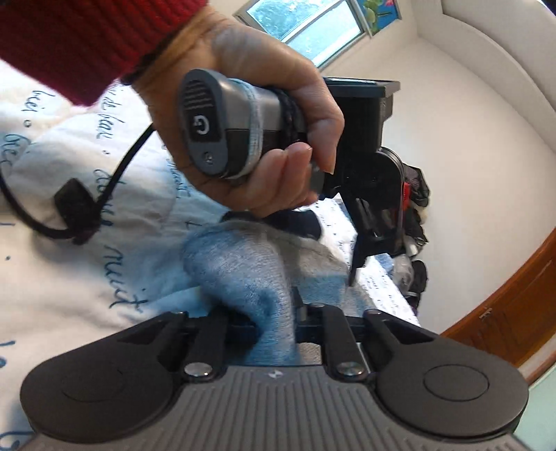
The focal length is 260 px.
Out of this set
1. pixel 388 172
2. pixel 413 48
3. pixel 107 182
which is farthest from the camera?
pixel 413 48

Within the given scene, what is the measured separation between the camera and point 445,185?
2049 millimetres

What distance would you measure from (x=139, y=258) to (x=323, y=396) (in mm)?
102

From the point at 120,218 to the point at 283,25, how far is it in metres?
2.406

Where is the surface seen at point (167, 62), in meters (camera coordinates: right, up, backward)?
(-0.046, 0.073, -0.087)

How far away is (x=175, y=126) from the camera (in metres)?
0.109

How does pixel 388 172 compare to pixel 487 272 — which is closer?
pixel 388 172

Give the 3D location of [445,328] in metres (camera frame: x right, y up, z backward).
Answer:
(1.588, -0.899, -1.914)

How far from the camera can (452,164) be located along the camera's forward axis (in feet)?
6.618

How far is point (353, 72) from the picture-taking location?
96.94 inches

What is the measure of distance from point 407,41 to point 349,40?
949 millimetres

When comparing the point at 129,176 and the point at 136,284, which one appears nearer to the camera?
the point at 136,284

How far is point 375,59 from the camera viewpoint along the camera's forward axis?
7.839ft

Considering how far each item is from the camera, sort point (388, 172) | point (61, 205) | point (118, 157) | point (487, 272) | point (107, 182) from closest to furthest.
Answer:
1. point (61, 205)
2. point (107, 182)
3. point (118, 157)
4. point (388, 172)
5. point (487, 272)

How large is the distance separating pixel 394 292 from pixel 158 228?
57.2 cm

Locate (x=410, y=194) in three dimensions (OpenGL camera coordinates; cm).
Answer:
(103.6, 28.1, -177.7)

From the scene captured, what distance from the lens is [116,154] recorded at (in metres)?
0.142

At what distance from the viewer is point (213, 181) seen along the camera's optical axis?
0.123 m

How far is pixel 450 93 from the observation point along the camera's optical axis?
2031mm

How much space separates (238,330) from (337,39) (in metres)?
2.891

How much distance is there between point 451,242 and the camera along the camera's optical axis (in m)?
1.977

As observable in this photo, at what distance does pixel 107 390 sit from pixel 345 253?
1.323 feet

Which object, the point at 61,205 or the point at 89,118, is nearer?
the point at 61,205
